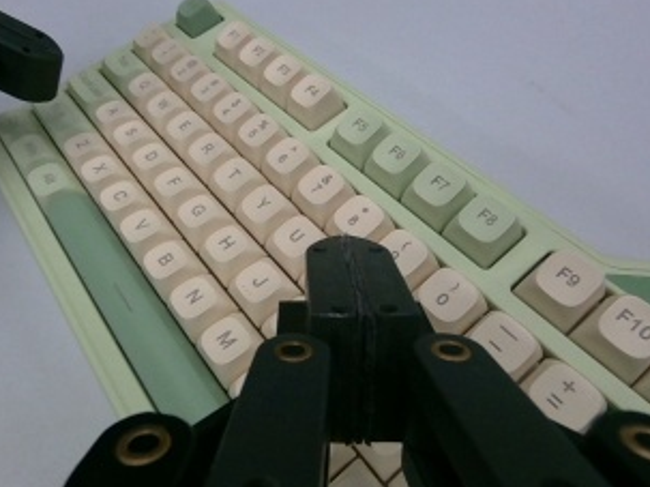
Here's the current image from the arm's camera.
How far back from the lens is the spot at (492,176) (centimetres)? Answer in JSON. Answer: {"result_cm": 20.3}
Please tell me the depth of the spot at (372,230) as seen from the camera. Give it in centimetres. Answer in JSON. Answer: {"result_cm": 14.9}
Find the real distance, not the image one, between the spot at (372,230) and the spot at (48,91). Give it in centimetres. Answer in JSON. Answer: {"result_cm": 13.8}
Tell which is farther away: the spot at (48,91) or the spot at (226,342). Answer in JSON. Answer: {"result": "spot at (48,91)"}
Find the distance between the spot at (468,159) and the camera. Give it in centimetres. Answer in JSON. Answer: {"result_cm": 20.9}
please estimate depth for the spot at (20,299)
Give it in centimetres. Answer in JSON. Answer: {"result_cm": 18.3}
